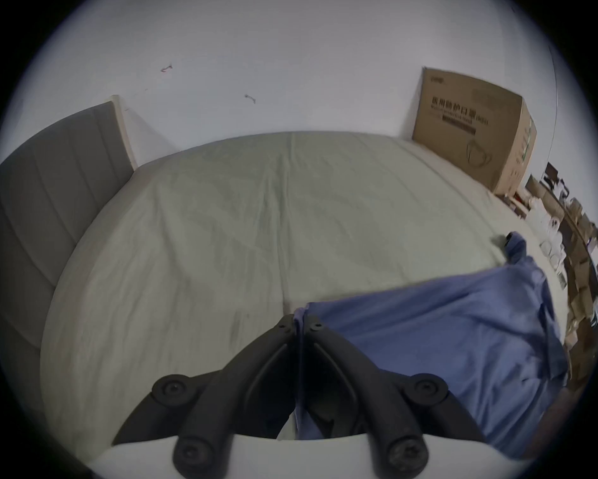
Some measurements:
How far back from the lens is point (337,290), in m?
Maybe 0.182 meters.
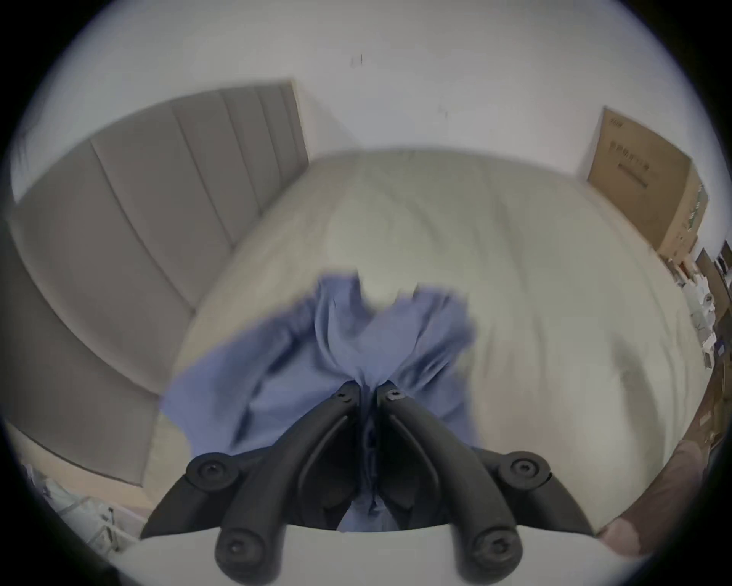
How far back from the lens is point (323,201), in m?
Maybe 0.494 meters.
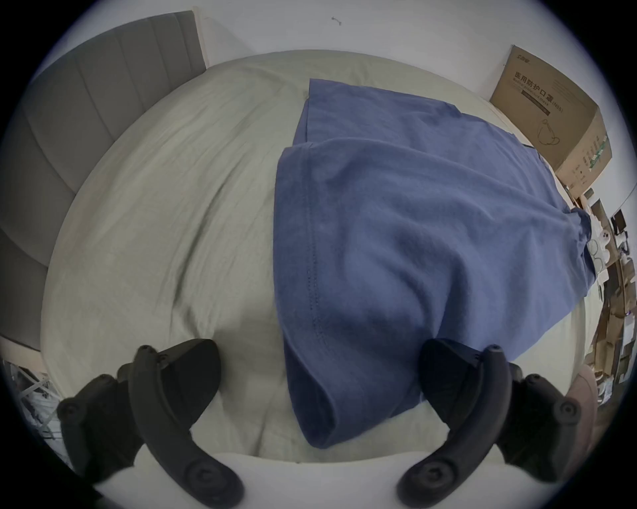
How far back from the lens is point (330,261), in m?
Maybe 0.102 meters.
